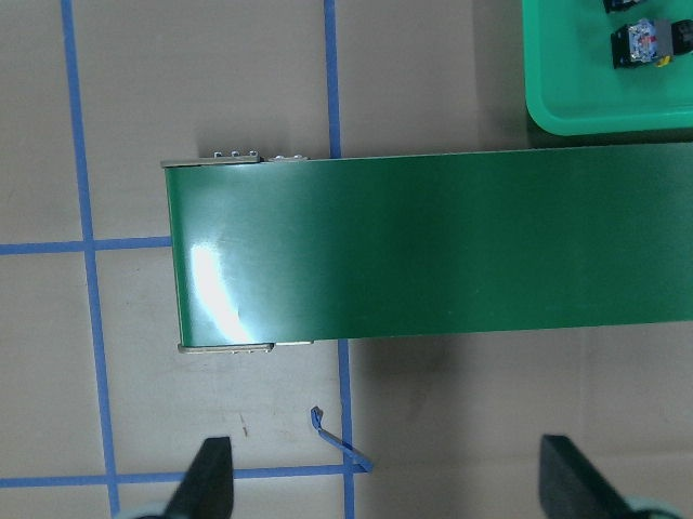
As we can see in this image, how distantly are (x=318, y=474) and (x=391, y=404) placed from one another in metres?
0.10

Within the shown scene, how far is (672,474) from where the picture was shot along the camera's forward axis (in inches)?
20.11

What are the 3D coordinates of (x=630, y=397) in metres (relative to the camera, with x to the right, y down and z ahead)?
(0.280, 0.139, 0.500)

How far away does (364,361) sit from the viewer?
1.618ft

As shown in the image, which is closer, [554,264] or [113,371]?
[554,264]

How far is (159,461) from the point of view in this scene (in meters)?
0.50

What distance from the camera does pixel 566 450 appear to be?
132mm

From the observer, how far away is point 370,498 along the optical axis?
1.675ft

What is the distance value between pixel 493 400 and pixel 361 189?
257 millimetres

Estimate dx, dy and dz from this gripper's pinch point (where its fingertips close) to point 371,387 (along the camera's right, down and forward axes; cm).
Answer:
(0.9, 6.9, 33.6)

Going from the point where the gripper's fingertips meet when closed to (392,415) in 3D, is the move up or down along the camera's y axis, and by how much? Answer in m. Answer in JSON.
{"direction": "down", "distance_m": 0.098}

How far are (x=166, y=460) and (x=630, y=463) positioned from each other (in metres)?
0.47

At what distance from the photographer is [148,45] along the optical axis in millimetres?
458

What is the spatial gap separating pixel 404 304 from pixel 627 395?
0.877 feet

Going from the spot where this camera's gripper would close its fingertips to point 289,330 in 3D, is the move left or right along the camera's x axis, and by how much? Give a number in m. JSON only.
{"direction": "left", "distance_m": 0.063}

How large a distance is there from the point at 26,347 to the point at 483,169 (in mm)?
460

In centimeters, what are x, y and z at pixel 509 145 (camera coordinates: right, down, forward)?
(14.9, -10.7, 47.1)

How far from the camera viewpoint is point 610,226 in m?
0.41

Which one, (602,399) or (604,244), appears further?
(602,399)

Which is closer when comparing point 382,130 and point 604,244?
point 604,244

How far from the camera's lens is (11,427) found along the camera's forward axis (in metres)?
0.50

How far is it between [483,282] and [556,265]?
0.06 metres

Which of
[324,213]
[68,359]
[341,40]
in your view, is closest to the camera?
[324,213]

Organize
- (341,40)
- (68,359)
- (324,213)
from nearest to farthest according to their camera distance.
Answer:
(324,213)
(341,40)
(68,359)

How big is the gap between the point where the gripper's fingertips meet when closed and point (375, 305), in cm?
25.3

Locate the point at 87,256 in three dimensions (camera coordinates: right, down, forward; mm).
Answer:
(-253, -2, 479)

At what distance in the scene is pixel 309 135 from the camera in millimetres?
469
